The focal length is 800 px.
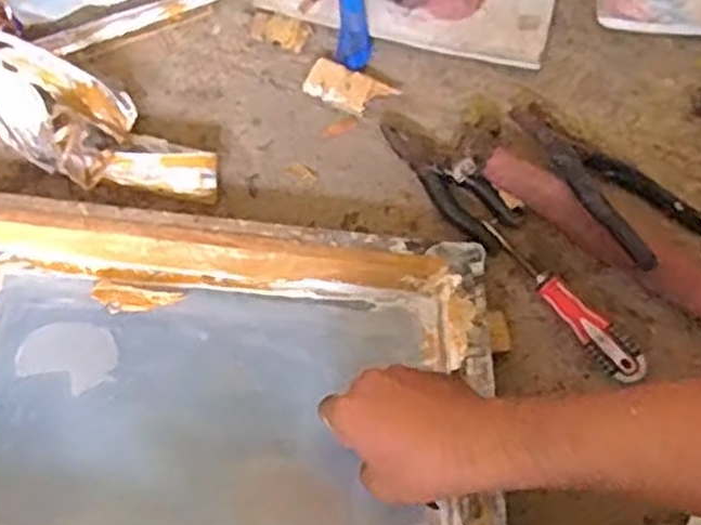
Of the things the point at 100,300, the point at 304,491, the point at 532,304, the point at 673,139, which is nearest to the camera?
the point at 304,491

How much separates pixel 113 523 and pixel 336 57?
1.487 ft

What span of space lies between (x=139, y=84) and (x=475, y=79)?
1.015ft

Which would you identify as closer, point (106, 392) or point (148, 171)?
point (106, 392)

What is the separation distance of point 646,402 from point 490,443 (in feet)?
0.275

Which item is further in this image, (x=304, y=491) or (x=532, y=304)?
(x=532, y=304)

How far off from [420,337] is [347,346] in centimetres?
6.0

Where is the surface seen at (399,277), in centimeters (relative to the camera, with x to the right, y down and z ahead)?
(3.7, 1.3, 66.2)

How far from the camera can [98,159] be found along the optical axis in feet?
2.133

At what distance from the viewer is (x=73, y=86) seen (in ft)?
2.100

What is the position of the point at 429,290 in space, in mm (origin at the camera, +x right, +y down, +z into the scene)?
(62, 24, 668)

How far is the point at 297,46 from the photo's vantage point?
745 millimetres

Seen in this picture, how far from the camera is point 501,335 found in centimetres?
68.0

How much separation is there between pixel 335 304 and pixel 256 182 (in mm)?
132

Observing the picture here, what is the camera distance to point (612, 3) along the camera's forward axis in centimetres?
78.5

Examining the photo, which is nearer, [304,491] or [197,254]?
[304,491]

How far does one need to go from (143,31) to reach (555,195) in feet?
1.288

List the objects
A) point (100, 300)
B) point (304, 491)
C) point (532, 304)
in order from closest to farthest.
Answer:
1. point (304, 491)
2. point (100, 300)
3. point (532, 304)

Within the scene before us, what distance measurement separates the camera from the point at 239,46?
74.1 cm

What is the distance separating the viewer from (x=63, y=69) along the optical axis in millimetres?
638

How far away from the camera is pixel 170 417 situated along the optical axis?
567 mm

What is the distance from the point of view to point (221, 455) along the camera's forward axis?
555 mm

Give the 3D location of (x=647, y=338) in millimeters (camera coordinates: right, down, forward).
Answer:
(241, 64, 700)
